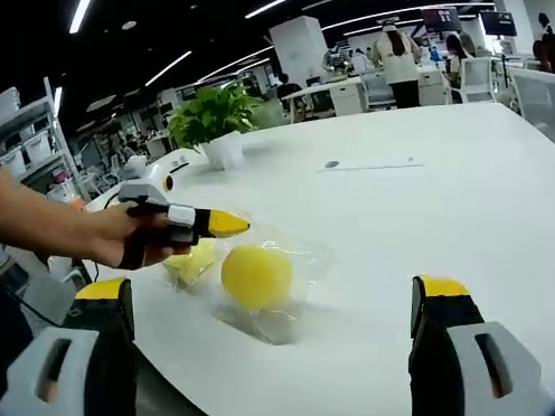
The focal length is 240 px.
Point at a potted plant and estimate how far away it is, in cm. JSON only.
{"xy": [195, 131], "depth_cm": 82.9}
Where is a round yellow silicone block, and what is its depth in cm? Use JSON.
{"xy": [256, 274], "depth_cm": 25.7}
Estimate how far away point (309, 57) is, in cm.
523.3
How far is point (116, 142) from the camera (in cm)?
504.7
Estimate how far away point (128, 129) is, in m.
5.255
